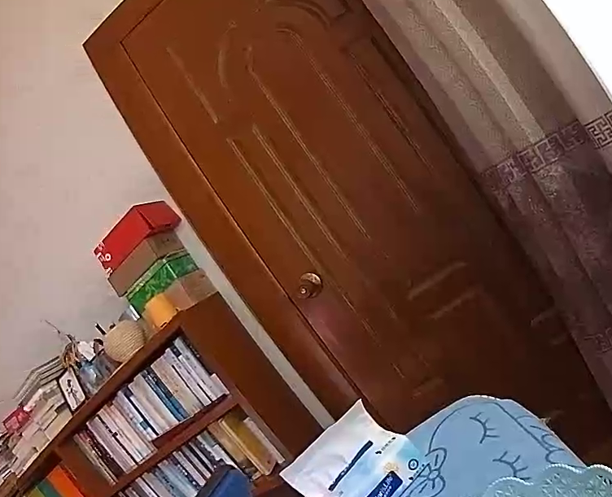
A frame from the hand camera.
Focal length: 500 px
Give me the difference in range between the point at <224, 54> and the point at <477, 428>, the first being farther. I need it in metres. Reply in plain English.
About 0.94 m further away.
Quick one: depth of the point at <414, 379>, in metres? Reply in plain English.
The camera is 1.42 m from the point at <414, 379>.
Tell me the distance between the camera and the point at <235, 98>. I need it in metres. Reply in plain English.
1.45 m or so.
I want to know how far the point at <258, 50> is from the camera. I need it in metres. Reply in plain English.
Roughly 1.41 m from the viewpoint.
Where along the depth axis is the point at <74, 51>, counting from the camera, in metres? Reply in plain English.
Roughly 1.59 m from the viewpoint.
